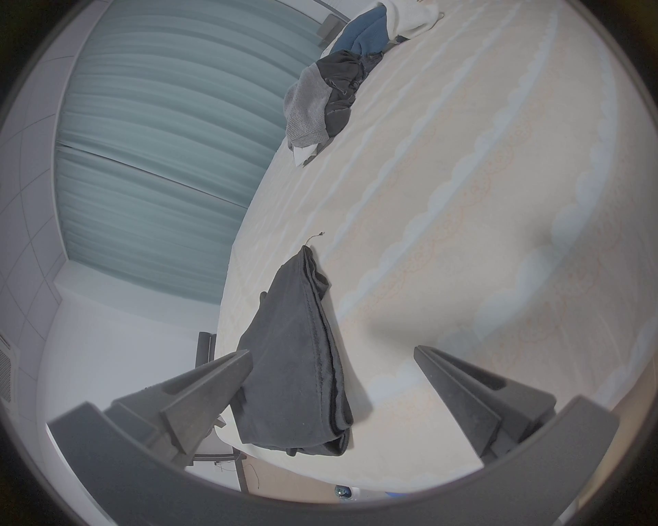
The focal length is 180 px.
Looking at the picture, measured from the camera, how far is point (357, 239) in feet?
0.561

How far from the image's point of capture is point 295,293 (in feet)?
0.737

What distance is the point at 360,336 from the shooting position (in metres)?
0.135

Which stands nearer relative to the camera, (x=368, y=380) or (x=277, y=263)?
(x=368, y=380)

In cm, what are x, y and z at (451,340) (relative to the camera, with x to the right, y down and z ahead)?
(6.7, 4.2, 8.1)

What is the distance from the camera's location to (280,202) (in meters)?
0.455

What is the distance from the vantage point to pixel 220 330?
2.680ft

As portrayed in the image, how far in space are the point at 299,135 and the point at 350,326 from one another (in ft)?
1.111

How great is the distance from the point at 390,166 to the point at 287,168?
18.90 inches

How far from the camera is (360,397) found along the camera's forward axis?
0.115m

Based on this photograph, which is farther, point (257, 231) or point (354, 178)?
point (257, 231)

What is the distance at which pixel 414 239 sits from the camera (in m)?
0.119

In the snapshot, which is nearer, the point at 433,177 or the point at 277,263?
the point at 433,177

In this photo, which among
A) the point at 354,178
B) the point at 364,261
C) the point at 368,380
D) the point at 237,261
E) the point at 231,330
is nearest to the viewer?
the point at 368,380

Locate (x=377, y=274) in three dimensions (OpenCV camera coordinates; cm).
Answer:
(3.9, 0.8, 14.0)

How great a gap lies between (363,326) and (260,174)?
64.26 inches

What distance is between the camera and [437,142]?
4.61 inches

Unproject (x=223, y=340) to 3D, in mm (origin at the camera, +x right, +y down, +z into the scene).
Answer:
(-476, 348, 694)

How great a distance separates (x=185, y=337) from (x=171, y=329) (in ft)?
0.756

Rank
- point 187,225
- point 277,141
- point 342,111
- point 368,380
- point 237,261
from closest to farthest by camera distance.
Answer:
point 368,380 < point 342,111 < point 237,261 < point 277,141 < point 187,225

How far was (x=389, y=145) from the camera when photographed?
0.166 meters

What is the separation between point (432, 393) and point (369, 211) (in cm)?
15.4
